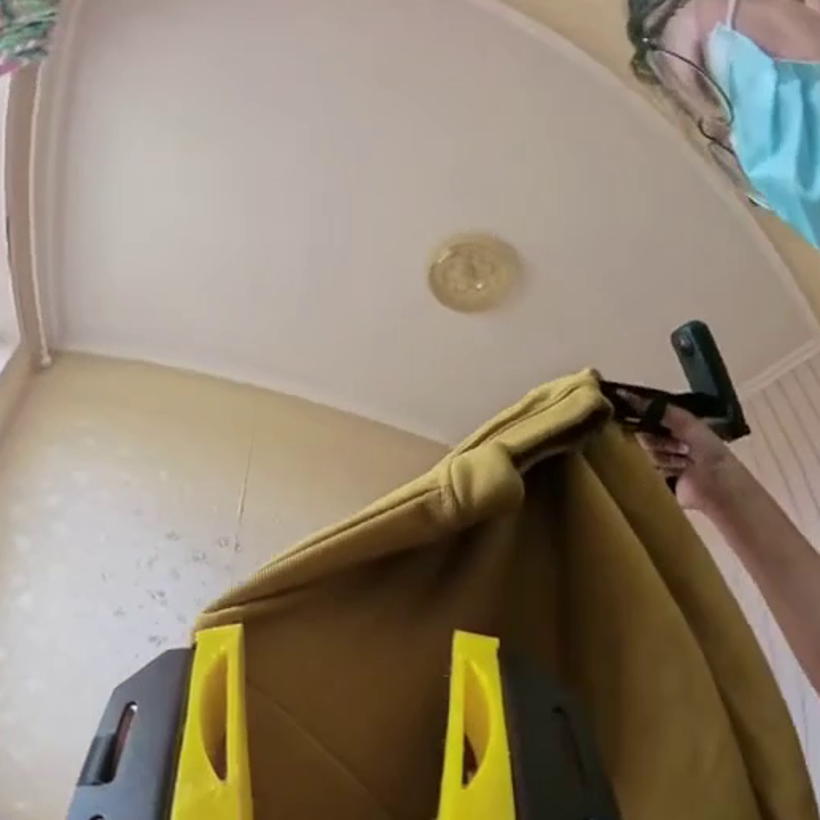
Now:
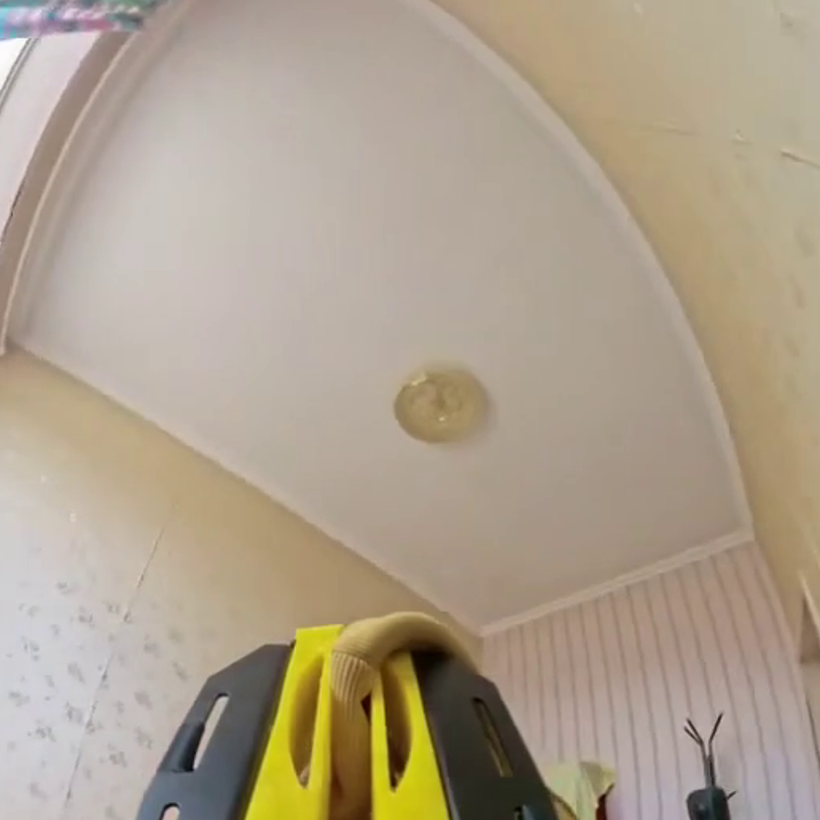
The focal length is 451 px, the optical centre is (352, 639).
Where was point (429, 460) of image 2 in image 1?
[483, 329]
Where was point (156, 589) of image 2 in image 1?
[256, 519]
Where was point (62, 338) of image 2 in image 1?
[94, 325]
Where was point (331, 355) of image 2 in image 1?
[355, 255]
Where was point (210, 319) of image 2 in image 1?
[228, 259]
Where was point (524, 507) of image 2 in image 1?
[591, 353]
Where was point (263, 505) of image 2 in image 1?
[335, 417]
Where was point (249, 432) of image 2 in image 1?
[300, 351]
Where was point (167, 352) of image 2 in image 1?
[198, 303]
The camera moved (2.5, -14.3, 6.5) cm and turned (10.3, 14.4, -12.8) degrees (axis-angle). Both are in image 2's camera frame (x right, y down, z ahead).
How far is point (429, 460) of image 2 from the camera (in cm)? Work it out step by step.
In image 1: (483, 329)
Lens distortion: too large to triangulate
Depth ≈ 248.4 cm
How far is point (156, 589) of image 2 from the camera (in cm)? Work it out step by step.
In image 1: (256, 519)
Lens distortion: too large to triangulate
Depth ≈ 220.1 cm
